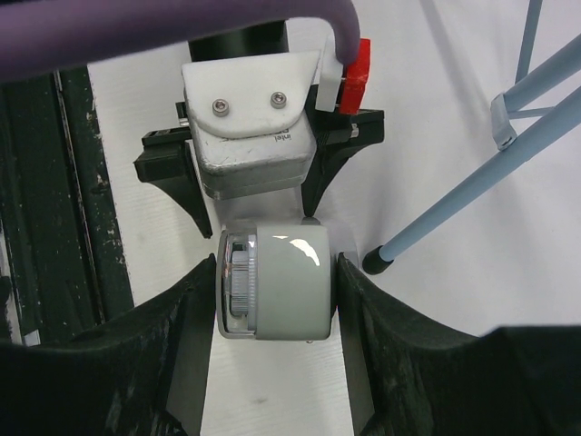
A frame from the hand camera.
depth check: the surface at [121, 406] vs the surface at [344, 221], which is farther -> The surface at [344, 221]
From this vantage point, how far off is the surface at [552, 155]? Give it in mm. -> Roughly 333 millimetres
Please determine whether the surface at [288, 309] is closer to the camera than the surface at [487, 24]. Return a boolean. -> True
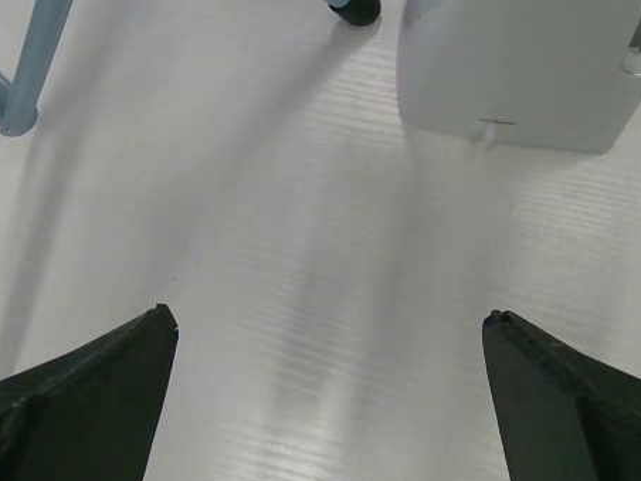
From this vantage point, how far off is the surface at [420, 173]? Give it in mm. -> Roughly 273 millimetres
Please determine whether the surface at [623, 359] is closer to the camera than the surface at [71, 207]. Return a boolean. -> True
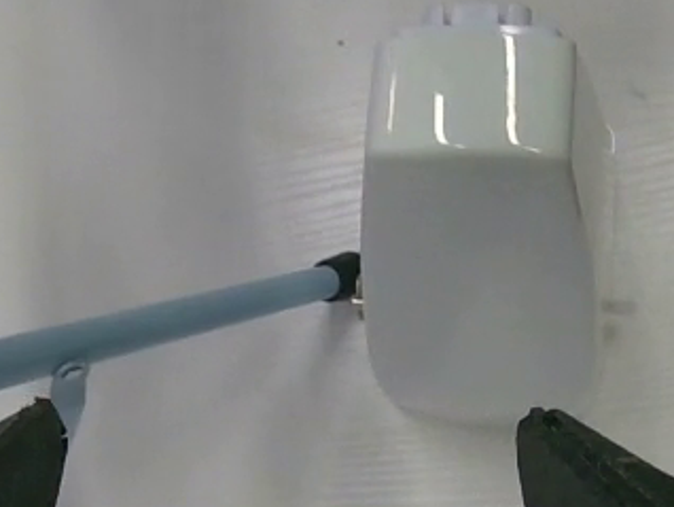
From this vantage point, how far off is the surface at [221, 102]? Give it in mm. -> Roughly 392 millimetres
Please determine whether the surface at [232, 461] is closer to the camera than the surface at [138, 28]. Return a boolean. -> True
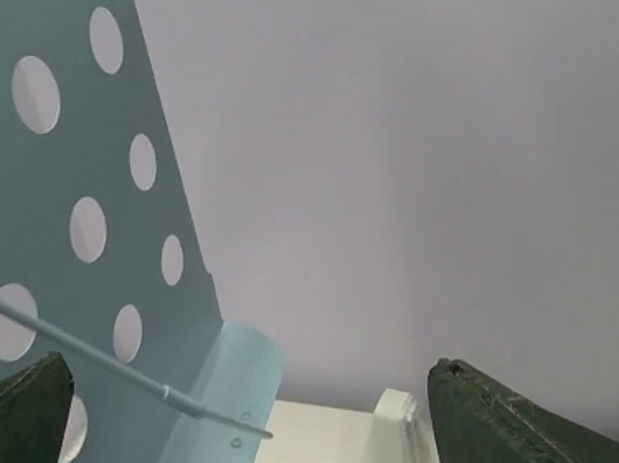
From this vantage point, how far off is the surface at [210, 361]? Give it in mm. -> Roughly 285 millimetres
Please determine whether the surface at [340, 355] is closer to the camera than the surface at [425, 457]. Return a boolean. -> False
